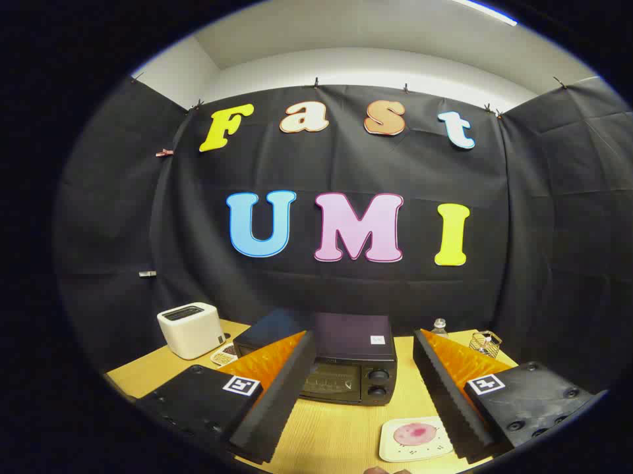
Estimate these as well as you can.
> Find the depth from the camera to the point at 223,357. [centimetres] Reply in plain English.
From the lens, the point at 223,357 is about 50.1 centimetres away.
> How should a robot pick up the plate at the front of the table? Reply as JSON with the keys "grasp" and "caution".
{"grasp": "pinch it by the rim and lift slowly", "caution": "keep it level so that anything on it doesn't slide off"}
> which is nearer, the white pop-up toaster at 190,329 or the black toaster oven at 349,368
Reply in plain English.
Comparing how far the white pop-up toaster at 190,329 and the black toaster oven at 349,368 are from the camera, the nearer is the black toaster oven.
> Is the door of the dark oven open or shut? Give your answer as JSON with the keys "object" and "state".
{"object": "oven door", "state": "shut"}
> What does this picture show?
A fisheye view between two gripper fingers shows a wooden table with kitchen items on it, in front of a black curtain with colourful letters spelling "Fast UMI".
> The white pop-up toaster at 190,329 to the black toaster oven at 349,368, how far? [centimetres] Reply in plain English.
The 3D distance between the white pop-up toaster at 190,329 and the black toaster oven at 349,368 comes to 46.3 centimetres.
